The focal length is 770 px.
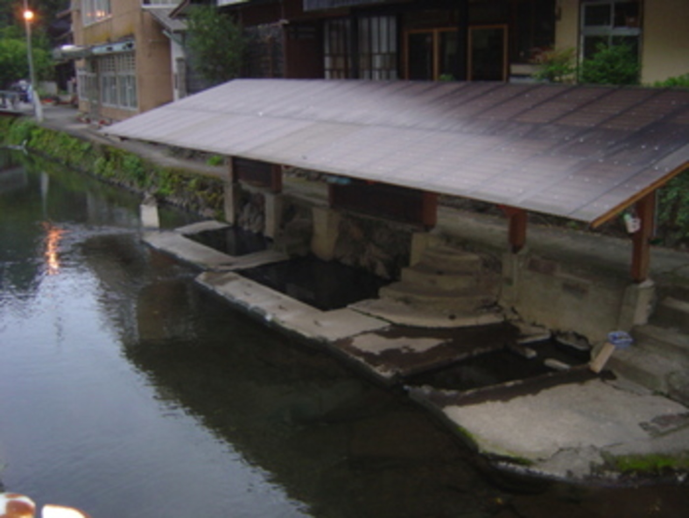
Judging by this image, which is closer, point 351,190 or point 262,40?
point 351,190

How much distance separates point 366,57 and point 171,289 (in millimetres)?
10712

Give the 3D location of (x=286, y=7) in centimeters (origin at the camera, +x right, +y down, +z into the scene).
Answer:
(-194, -842, 2591)

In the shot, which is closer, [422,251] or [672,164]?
[672,164]

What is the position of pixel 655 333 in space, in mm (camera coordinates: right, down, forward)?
(4354, 1042, 10828)

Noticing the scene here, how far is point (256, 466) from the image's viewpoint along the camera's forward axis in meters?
9.63

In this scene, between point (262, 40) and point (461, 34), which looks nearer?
point (461, 34)

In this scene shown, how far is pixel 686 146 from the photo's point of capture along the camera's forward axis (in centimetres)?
972

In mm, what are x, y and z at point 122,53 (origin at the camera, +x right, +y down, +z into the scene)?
(-10930, -10133, 38219)

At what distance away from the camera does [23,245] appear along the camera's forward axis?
21078mm

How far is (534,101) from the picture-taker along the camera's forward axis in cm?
1298

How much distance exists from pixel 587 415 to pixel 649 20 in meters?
9.44

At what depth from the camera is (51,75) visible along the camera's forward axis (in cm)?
5956

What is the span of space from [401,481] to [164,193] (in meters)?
19.4

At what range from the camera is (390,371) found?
1148 cm

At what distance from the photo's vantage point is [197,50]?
90.5 feet

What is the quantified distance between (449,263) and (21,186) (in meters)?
22.6

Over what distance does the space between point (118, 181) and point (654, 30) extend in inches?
838

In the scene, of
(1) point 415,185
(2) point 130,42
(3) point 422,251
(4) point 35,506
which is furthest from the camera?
(2) point 130,42

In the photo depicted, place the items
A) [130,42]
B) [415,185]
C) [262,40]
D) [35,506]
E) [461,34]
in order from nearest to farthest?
[35,506]
[415,185]
[461,34]
[262,40]
[130,42]

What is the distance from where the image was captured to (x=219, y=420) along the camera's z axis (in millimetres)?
10828

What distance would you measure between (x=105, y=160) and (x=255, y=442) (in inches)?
969

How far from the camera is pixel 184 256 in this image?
62.0 ft
